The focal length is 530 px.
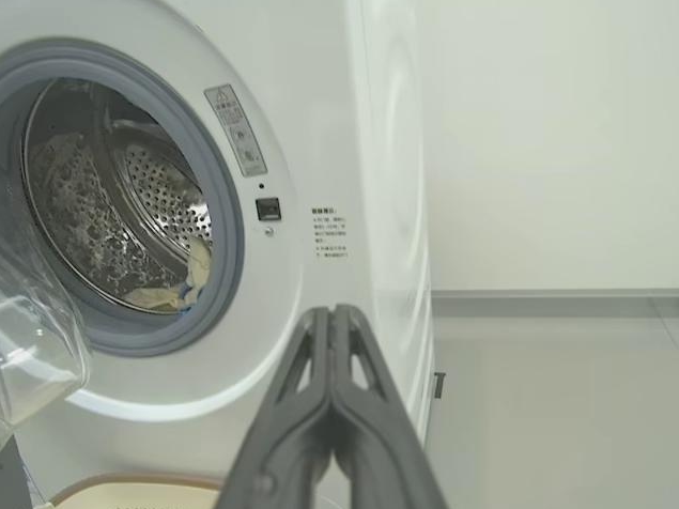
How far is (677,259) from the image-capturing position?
3.391ft

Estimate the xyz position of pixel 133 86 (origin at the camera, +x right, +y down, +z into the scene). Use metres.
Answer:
(-0.177, -0.144, 0.448)

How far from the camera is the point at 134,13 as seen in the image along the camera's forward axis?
0.43m

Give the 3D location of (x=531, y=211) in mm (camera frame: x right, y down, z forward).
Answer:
(377, -85, 1044)

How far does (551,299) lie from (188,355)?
89.8 centimetres

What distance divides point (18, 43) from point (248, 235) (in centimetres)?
26.6

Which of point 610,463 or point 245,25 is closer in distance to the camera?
point 245,25

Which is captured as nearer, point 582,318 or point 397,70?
point 397,70

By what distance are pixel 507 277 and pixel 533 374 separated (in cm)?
22.5

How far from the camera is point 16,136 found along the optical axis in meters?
0.57

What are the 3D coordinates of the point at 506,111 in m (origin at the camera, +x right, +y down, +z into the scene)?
(0.307, -0.264, 0.980)

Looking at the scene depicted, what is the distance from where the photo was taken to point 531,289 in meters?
1.11

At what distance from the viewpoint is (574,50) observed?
36.29 inches

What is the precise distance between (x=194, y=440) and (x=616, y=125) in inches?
34.62

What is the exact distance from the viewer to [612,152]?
0.98 meters

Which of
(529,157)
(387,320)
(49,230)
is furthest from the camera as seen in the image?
(529,157)

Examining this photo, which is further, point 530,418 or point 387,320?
point 530,418

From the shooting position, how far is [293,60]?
401mm

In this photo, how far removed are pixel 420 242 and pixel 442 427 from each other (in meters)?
0.33

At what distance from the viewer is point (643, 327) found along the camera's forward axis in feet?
3.48

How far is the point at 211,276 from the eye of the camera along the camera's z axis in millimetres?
517

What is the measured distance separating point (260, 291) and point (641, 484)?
58.8cm

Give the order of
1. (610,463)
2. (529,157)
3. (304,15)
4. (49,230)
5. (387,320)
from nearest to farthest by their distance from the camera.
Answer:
(304,15) → (387,320) → (49,230) → (610,463) → (529,157)
